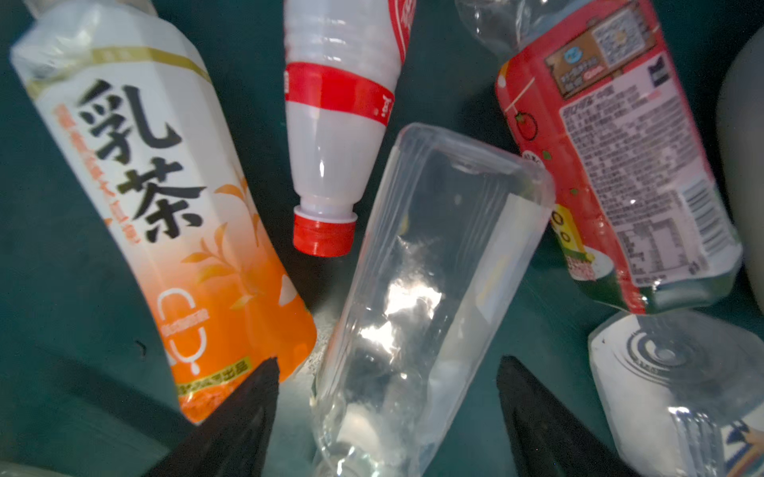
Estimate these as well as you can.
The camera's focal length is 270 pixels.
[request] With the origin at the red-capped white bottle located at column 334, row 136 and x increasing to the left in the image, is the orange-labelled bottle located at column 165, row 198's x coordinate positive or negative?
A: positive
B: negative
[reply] A
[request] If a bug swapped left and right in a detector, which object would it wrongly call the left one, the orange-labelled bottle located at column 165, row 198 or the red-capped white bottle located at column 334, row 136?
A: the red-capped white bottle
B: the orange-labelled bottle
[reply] A
